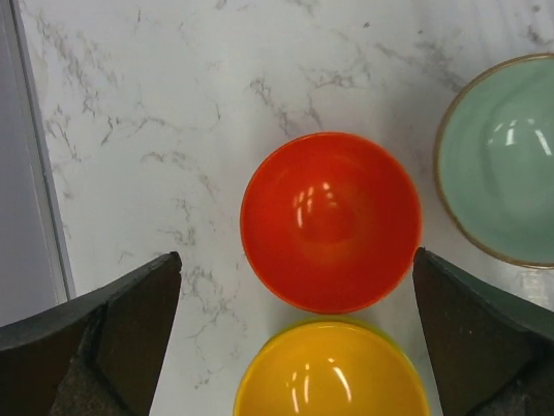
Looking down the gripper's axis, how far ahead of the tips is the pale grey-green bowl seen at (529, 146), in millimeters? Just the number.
133

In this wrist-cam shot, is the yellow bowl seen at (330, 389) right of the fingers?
Yes

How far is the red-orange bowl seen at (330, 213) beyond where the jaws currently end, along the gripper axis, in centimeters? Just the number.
9.7

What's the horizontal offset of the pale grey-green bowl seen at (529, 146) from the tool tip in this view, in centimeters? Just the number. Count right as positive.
16.3

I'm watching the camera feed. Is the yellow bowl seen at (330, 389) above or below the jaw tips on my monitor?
Below

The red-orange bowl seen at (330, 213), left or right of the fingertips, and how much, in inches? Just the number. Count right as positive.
0.9

